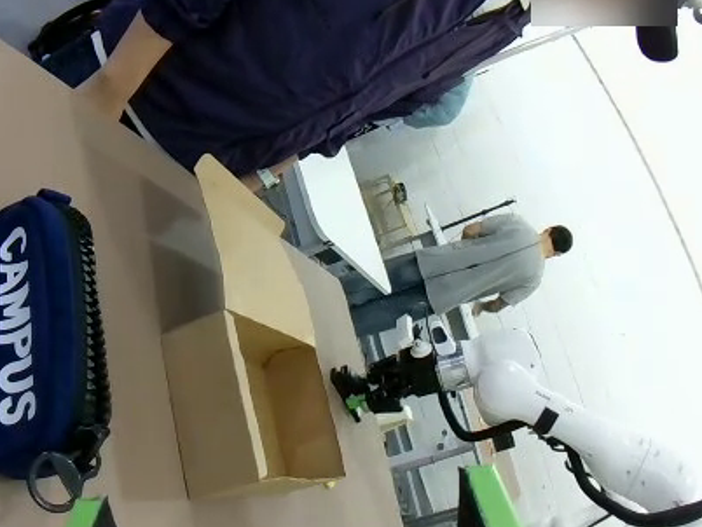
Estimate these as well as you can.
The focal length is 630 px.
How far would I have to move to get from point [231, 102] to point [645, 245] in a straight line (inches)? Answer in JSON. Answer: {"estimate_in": 161.6}
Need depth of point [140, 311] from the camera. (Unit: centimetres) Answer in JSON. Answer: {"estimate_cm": 64.1}
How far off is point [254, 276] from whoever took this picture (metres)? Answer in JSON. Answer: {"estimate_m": 0.739}
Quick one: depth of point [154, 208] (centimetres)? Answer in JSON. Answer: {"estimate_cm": 74.7}
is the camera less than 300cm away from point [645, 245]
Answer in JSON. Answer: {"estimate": false}
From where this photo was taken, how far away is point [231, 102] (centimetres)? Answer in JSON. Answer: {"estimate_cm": 85.7}
